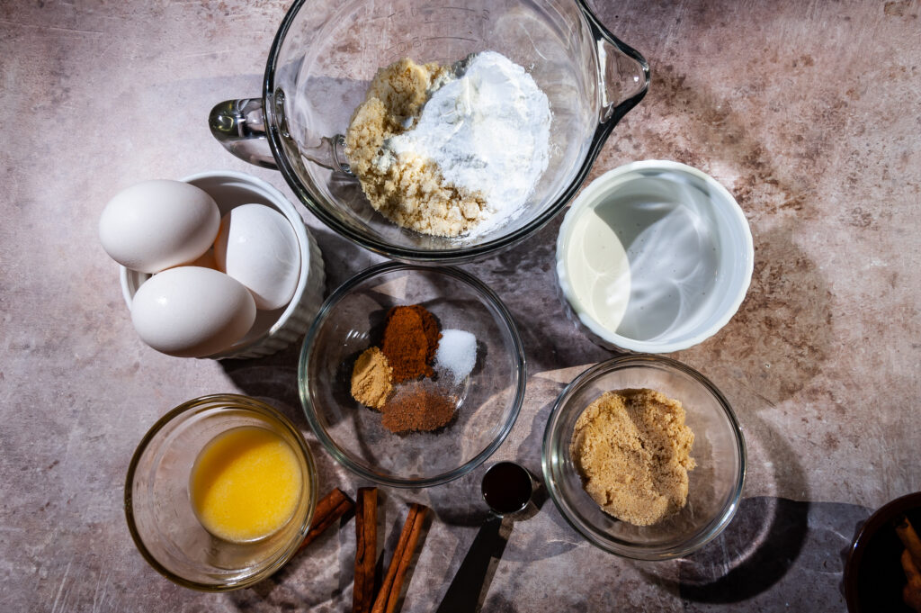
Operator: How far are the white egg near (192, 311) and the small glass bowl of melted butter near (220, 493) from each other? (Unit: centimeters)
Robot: Approximately 10.7 centimeters
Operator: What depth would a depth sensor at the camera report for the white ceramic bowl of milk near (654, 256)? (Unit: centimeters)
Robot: Approximately 33.4 centimeters
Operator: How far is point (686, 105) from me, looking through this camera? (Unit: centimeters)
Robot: Approximately 34.4 centimeters
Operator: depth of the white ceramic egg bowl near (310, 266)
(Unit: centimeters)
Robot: Approximately 30.8 centimeters
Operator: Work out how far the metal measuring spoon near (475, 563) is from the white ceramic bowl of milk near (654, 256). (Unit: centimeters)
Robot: Approximately 18.1 centimeters
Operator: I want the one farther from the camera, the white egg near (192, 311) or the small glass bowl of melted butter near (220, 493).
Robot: The small glass bowl of melted butter
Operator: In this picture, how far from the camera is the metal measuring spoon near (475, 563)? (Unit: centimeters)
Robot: Approximately 33.6 centimeters
